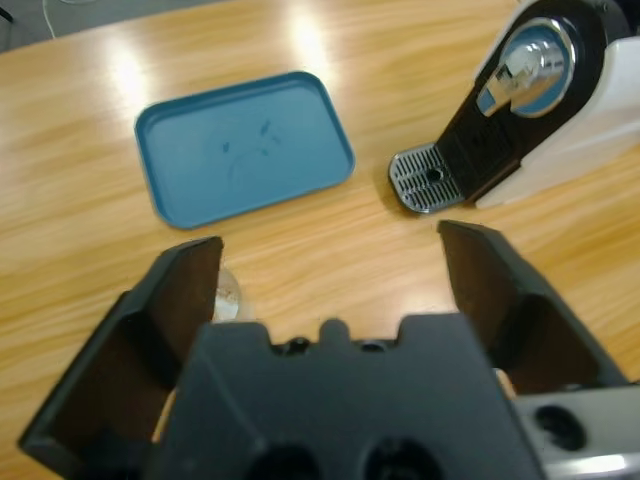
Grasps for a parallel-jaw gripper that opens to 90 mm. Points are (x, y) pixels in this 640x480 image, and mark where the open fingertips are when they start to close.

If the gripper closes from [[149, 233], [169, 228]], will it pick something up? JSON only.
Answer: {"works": false, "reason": "finger_hits_object"}

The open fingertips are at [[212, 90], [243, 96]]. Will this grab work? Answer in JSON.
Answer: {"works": false, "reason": "slips"}

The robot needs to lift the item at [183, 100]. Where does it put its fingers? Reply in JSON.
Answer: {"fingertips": [[264, 193], [272, 214]]}

